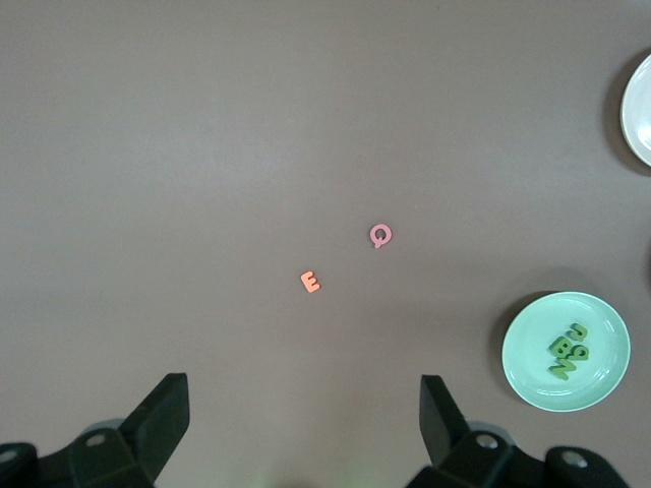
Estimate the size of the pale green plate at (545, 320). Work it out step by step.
True size: about 19.7 cm
Edge pixels: (502, 351), (630, 351)
Apparent size = 630 - 502 = 128 px
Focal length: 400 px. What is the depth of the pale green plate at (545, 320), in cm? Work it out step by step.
Distance = focal length * true size / apparent size = 400 * 19.7 / 128 = 61.6 cm
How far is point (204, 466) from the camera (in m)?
0.693
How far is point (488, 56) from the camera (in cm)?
59.6
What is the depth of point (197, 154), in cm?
62.9
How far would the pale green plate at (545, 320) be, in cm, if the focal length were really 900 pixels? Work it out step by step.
Distance = focal length * true size / apparent size = 900 * 19.7 / 128 = 138.5 cm
